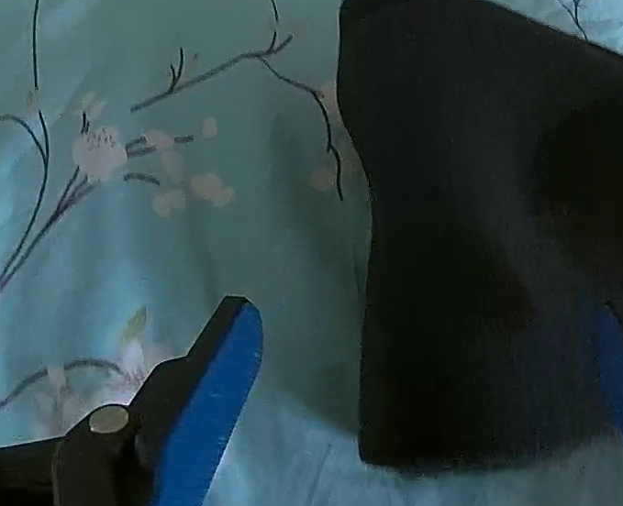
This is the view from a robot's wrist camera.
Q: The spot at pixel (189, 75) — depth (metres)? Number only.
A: 0.227
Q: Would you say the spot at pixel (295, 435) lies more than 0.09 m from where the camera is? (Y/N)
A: Y
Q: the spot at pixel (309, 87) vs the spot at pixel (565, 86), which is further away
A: spot at pixel (309, 87)
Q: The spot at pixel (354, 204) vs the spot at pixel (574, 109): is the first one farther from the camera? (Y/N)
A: Y
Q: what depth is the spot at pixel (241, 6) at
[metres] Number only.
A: 0.251
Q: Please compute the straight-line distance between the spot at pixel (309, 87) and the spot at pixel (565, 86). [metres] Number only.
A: 0.110
